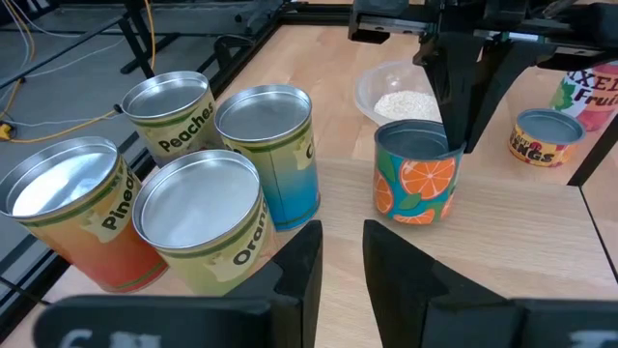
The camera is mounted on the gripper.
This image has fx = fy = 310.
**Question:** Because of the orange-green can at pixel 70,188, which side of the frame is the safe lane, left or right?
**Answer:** Right

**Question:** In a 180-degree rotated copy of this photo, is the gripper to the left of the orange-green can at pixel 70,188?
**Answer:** Yes

